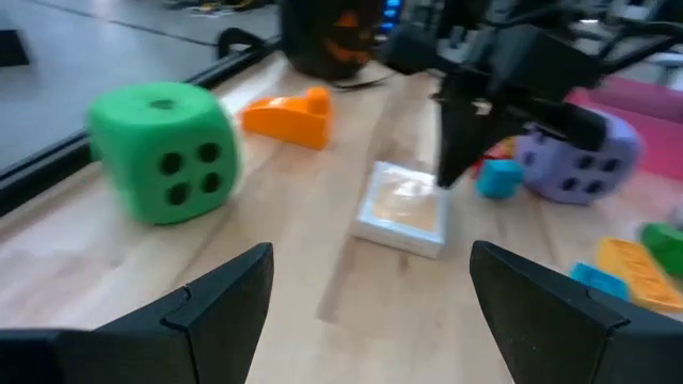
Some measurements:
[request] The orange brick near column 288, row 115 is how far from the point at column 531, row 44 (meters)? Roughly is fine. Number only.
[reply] 0.22
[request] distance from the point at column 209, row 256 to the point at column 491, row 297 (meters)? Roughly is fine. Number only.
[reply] 0.19
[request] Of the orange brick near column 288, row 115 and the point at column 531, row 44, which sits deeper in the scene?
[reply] orange brick near column 288, row 115
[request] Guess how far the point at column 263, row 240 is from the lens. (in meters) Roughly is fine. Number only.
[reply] 0.25
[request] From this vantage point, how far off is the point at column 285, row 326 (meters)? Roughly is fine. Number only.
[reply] 0.20
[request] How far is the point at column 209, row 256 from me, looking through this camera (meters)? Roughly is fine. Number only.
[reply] 0.23
